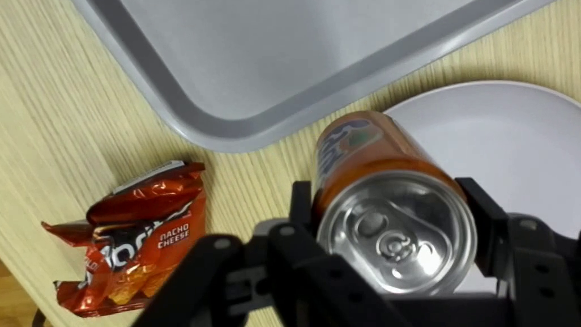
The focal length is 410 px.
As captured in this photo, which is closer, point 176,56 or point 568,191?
point 176,56

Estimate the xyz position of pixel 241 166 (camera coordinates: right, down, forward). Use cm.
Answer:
(-3.8, 0.3, 32.8)

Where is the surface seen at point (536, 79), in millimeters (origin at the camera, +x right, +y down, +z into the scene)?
(177, -61, 290)

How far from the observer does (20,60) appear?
29.3cm

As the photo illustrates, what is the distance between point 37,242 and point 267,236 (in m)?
0.326

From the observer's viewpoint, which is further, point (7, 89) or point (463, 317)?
point (7, 89)

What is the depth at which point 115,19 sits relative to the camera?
0.879 feet

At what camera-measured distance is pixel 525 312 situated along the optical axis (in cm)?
7.8

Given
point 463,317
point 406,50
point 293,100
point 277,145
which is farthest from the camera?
point 277,145

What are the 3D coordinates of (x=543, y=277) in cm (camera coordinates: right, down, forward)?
(5.5, 2.5, 8.8)

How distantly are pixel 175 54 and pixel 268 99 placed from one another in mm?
70

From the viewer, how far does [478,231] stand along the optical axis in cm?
14.0

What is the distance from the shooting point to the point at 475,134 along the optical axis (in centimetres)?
30.8

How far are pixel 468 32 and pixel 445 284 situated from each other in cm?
18.7

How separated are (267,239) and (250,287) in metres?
0.014

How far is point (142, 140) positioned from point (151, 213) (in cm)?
6.2

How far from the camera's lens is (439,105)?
292mm

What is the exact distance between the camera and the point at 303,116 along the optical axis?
0.952 ft

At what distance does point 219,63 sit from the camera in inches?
11.34

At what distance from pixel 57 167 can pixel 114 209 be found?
0.085m

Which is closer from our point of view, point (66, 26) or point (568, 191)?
point (66, 26)

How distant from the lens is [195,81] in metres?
0.294

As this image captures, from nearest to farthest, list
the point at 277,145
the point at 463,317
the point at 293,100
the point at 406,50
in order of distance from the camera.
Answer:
1. the point at 463,317
2. the point at 406,50
3. the point at 293,100
4. the point at 277,145
